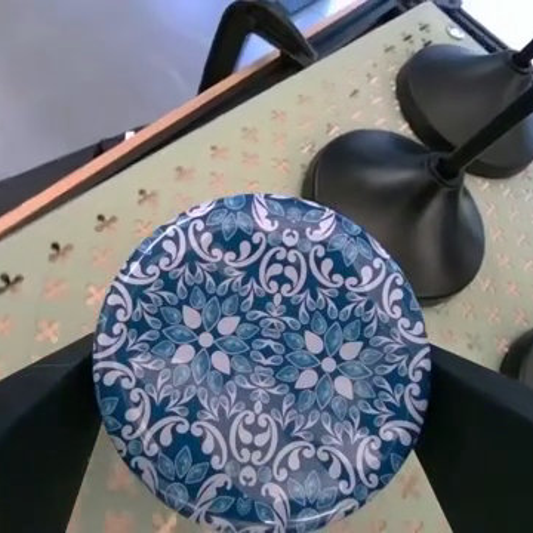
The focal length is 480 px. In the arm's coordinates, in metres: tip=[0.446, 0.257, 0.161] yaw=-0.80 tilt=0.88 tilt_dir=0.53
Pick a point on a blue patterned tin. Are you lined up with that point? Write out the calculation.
Blue patterned tin: at (262, 360)
Spot straight below the gripper: (248, 354)
Error right in the picture ≈ -0.006 m, ignoring height (the point only appears right of the landing spot because of the viewpoint)
Error up in the picture ≈ -0.009 m
Picture right, in the arm's axes = (cos(yaw), sin(yaw)) = (cos(-0.80), sin(-0.80)) = (0.697, -0.717)
Picture up, in the arm's axes = (-sin(yaw), cos(yaw)) = (0.717, 0.697)
Move = error right × picture right + error up × picture up = -0.006 × (0.697, -0.717) + (-0.009) × (0.717, 0.697) = (-0.011, -0.002) m
Target = tip + move = (0.446, 0.257) + (-0.011, -0.002) = (0.435, 0.255) m
Distance to move = √((-0.011)² + (-0.002)²) = 0.011 m
Lined up (within 0.02 m)? 0.011 < 0.02, so yes
